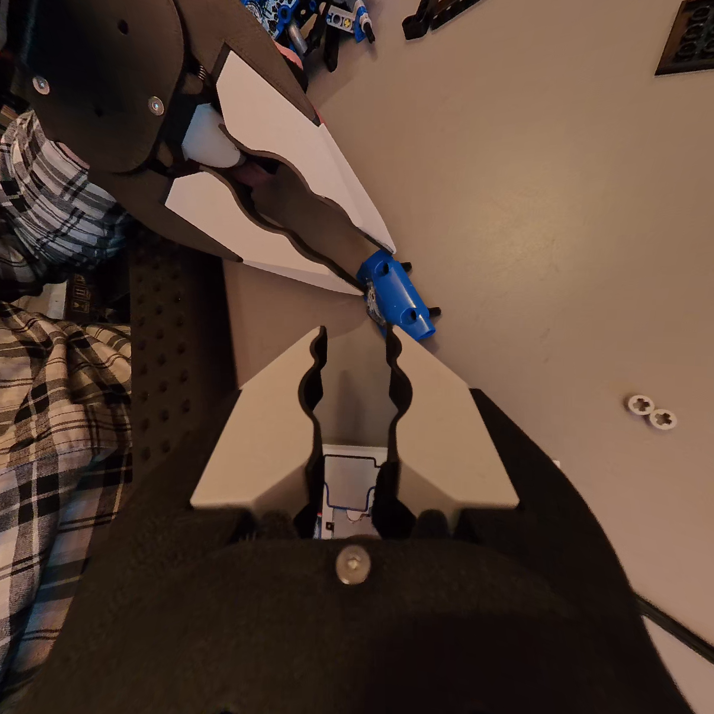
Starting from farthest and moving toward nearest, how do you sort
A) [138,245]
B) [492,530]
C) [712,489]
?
[138,245]
[712,489]
[492,530]

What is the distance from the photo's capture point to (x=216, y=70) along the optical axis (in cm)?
11.9

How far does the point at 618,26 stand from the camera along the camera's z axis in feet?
0.47

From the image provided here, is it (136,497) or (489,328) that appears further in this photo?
(489,328)

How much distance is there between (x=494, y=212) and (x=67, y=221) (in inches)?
13.62

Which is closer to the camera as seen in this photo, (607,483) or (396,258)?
(607,483)

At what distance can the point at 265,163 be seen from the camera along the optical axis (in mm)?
157

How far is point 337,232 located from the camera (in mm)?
198

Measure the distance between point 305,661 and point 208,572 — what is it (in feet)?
0.07

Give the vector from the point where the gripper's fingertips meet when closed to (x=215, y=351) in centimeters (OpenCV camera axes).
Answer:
(-10.2, 1.1, 6.1)

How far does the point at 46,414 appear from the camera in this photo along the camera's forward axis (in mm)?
215

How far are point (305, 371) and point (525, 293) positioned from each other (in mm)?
110

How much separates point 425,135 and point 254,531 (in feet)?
0.71

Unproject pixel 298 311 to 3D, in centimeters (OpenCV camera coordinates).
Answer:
(-3.9, -3.1, 20.1)

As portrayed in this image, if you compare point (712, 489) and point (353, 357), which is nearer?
point (712, 489)

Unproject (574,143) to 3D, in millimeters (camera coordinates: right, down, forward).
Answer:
(104, -102, 143)

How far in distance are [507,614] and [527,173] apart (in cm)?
17.9

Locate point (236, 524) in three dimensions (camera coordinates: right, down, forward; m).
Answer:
(-0.024, 0.033, 0.058)

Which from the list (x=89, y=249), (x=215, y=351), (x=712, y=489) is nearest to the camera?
(x=712, y=489)

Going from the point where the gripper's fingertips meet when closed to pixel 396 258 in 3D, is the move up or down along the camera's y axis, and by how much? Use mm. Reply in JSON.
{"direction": "up", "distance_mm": 43}

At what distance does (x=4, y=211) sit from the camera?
271 mm

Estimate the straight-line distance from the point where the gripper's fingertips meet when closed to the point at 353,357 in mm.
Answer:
28

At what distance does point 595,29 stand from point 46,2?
9.22 inches

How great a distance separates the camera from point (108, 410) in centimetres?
24.5

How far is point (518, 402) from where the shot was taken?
134 millimetres

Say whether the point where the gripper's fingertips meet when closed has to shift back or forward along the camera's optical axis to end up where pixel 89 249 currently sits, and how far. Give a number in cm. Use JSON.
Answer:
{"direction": "forward", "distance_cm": 15.7}

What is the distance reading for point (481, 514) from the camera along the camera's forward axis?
0.06 meters
